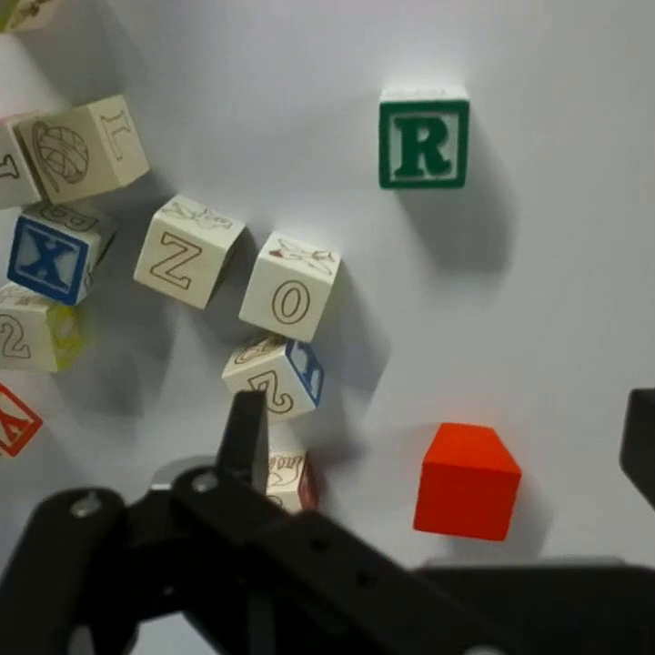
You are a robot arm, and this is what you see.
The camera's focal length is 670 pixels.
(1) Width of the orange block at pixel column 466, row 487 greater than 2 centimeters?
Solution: Yep
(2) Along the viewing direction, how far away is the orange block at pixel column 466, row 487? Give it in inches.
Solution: Around 11.0 inches.
